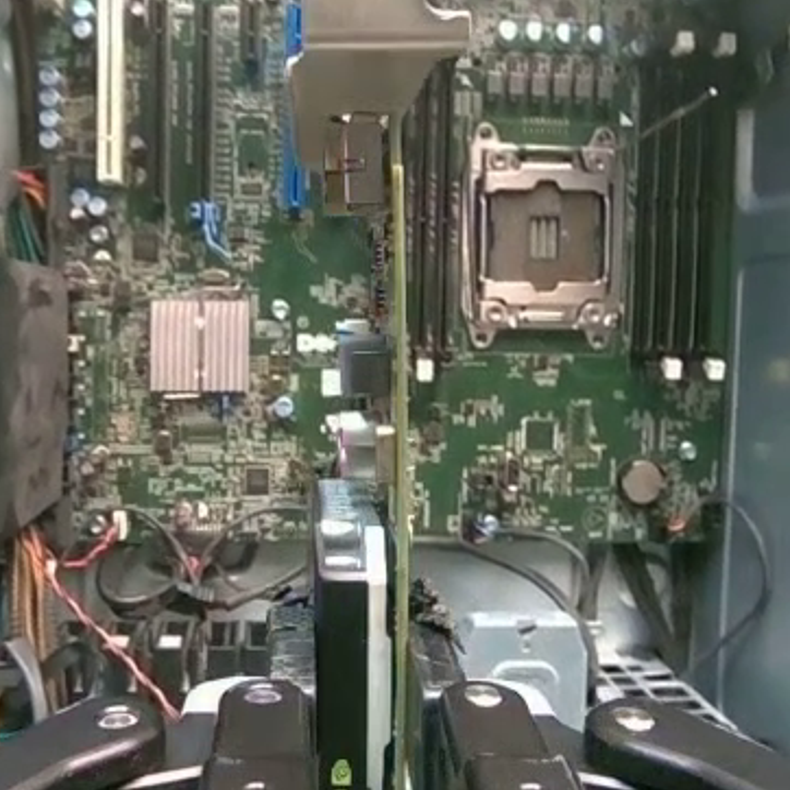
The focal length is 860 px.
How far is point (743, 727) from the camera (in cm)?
38.8
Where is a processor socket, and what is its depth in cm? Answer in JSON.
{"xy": [544, 206], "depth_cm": 39.3}
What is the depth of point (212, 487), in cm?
39.5
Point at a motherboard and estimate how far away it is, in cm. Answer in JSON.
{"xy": [568, 151], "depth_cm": 39.1}
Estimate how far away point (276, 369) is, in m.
0.393
